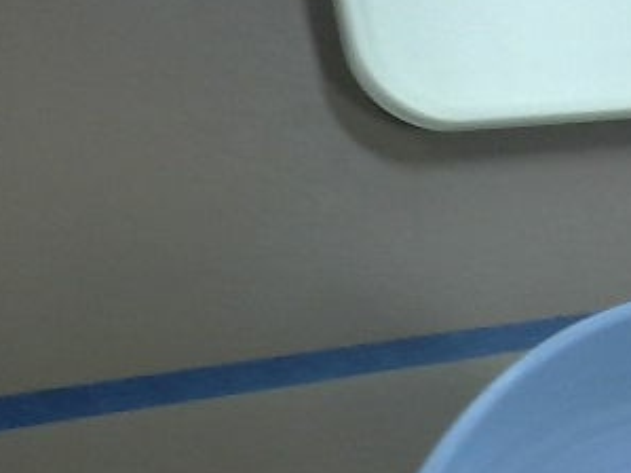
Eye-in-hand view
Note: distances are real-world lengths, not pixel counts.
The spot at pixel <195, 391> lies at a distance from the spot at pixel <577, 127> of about 7 inches.
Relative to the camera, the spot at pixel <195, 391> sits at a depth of 11 inches.
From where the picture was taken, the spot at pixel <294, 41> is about 14 inches away.
